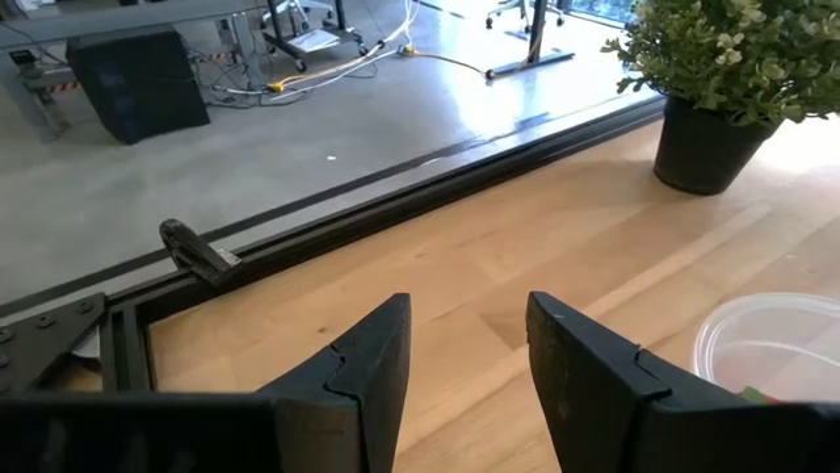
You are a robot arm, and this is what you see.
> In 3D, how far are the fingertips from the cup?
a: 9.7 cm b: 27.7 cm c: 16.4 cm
c
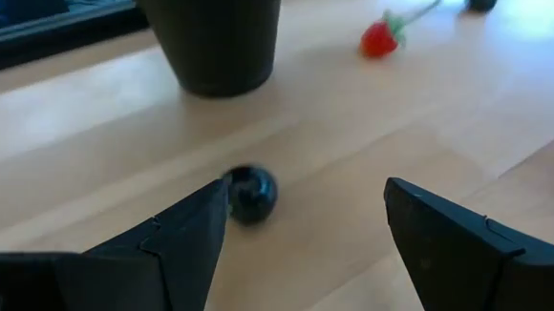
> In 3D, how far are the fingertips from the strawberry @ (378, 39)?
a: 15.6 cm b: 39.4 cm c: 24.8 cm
a
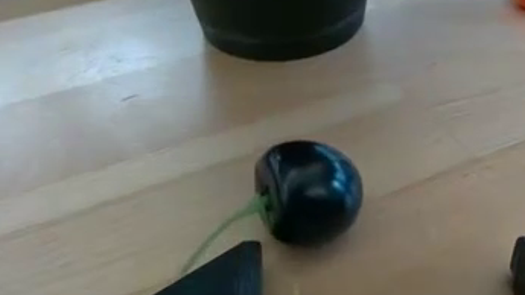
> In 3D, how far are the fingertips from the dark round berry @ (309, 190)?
2.3 cm
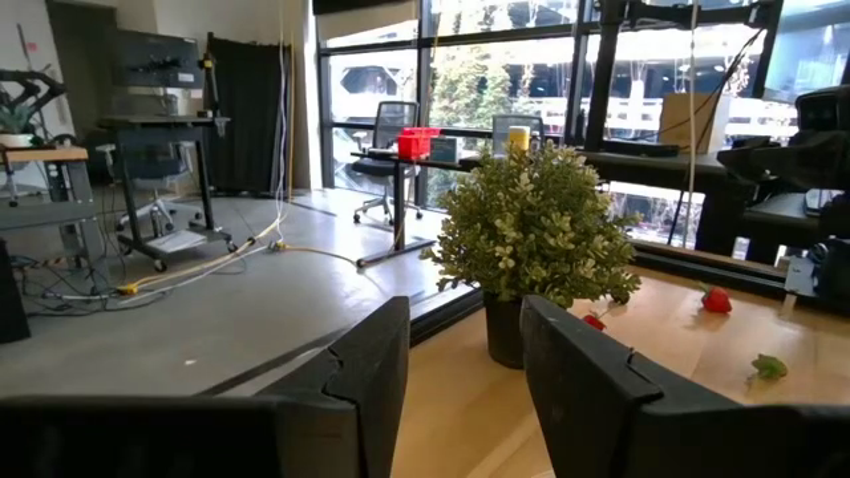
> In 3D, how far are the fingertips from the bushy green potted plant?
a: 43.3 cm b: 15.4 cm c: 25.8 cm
c
